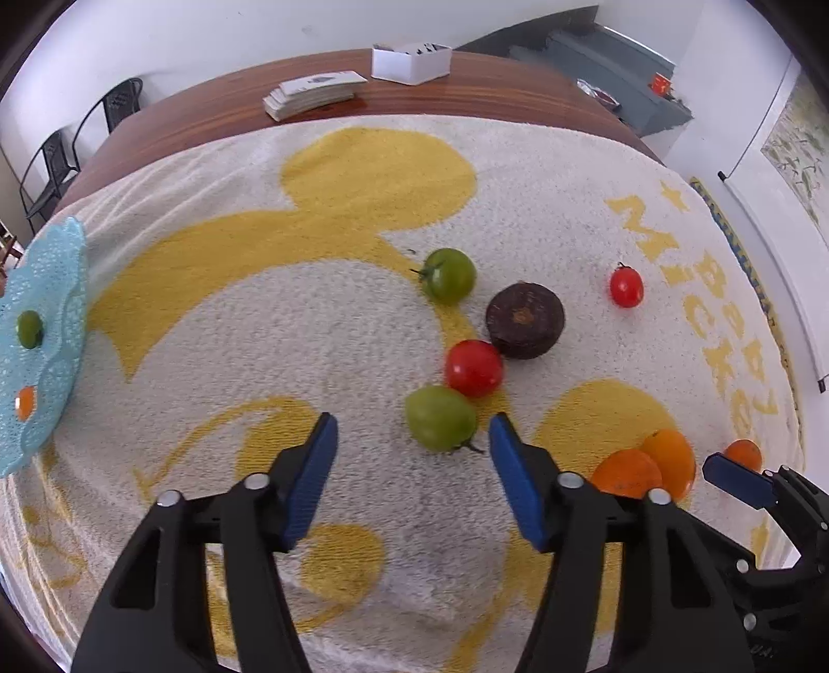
If I put my fingers on the left side of the green tomato located at x=441, y=419, from the camera's view, are they between the green tomato located at x=441, y=419 and the orange fruit located at x=628, y=473? -> No
Seen from the camera, does reaching the green tomato located at x=441, y=419 from its left put the hand between the orange fruit located at x=628, y=473 and the green tomato located at x=441, y=419? -> No
